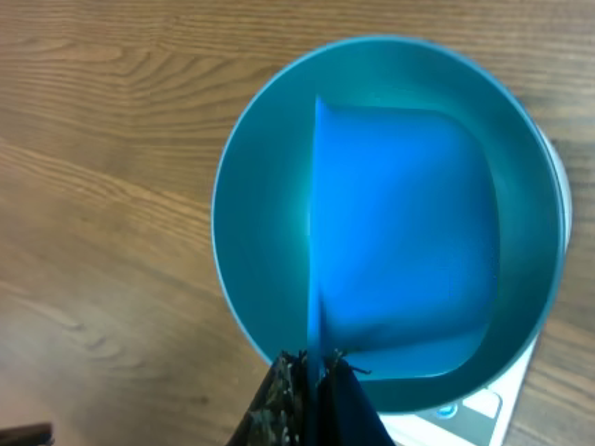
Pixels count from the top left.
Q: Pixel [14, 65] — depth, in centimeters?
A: 52.7 cm.
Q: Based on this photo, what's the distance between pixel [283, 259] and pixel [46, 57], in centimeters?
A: 40.0 cm.
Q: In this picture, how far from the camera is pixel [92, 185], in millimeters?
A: 459 mm.
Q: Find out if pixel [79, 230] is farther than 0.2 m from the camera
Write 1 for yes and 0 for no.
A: 1
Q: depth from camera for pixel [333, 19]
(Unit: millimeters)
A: 310 mm.
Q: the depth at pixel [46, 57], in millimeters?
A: 494 mm.
